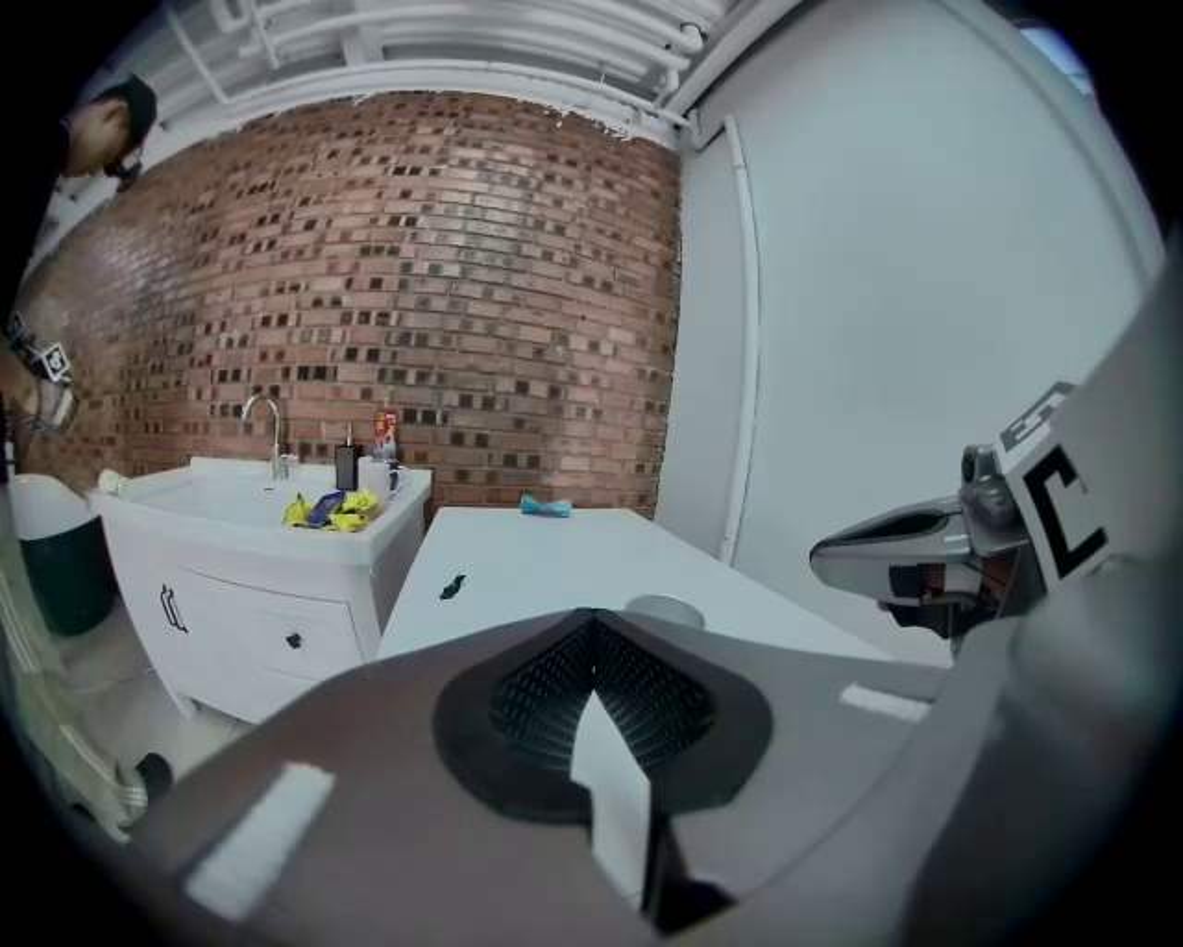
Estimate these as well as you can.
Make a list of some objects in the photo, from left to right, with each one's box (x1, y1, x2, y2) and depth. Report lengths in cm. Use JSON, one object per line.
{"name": "black soap dispenser", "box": [335, 424, 362, 490], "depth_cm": 63.5}
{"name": "white cup", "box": [359, 457, 392, 503], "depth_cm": 60.5}
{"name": "blue cloth", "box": [521, 494, 573, 518], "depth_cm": 73.7}

